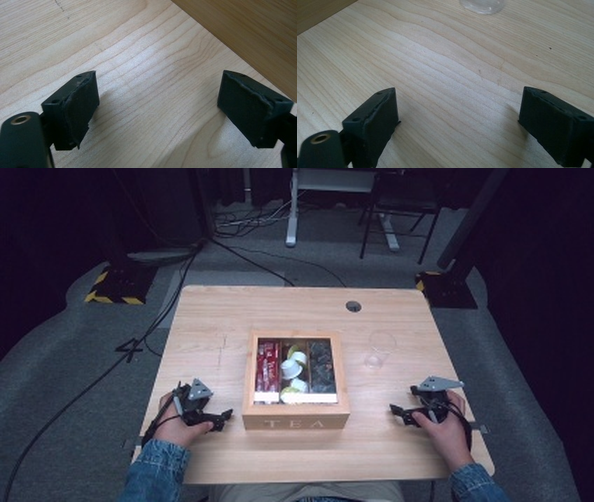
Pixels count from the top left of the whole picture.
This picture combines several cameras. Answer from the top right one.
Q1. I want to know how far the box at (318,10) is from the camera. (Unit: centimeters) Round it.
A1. 14 cm

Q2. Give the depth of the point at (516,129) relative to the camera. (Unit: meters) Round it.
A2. 0.10 m

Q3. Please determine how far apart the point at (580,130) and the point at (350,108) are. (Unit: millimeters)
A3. 126 mm

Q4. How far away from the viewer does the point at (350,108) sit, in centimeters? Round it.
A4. 11 cm

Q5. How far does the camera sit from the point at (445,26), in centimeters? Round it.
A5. 14 cm

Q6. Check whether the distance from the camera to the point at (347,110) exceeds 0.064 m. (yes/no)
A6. yes

